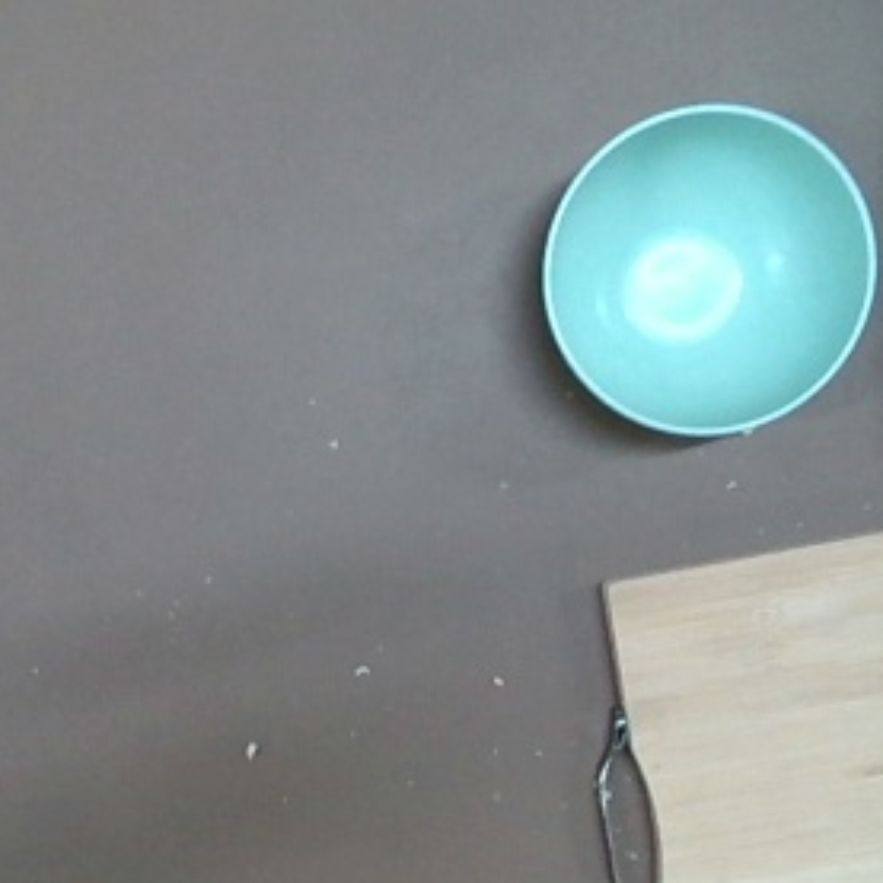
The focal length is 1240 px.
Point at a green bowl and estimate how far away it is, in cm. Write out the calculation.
Location: (709, 253)
Edges: (546, 270), (875, 270)
Size in pixels = 875 - 546 = 329 px
Physical size ≈ 13.2 cm
Depth = focal length · physical size / size in pixels = 1240 · 13.2 / 329 = 49.8 cm
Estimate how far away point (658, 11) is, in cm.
54.0
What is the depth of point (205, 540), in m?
0.587
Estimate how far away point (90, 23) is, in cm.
56.5
